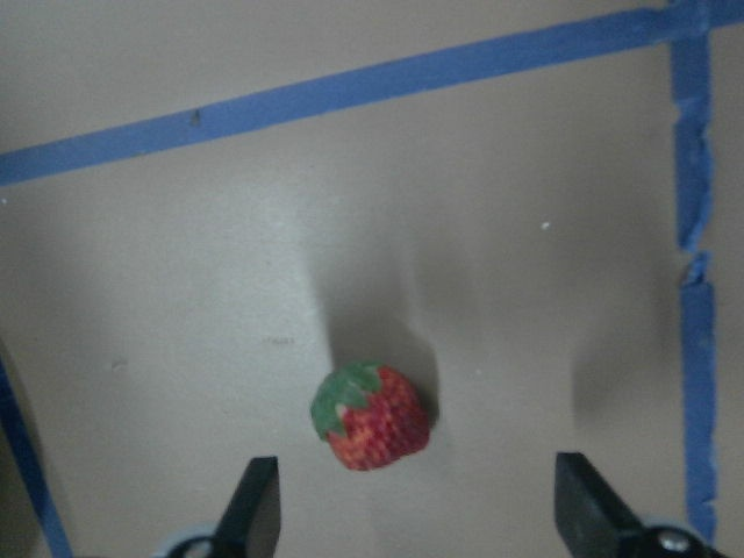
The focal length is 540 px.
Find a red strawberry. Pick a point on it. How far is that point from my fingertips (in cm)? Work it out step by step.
Where the fingertips would meet: at (414, 475), depth: about 16.0 cm
Red strawberry: at (367, 413), depth: about 16.2 cm
Forward = object depth - fingertip depth = 16.2 - 16.0 = 0.2 cm
Right of the fingertips: about -1.4 cm
Down from the fingertips: about -1.8 cm
Distance = sqrt(forward^2 + right^2 + down^2) = sqrt(0.2^2 + (-1.4)^2 + (-1.8)^2) = 2.3 cm
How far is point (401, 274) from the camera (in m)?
0.166
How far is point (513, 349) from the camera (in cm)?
16.7
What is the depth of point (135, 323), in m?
0.182
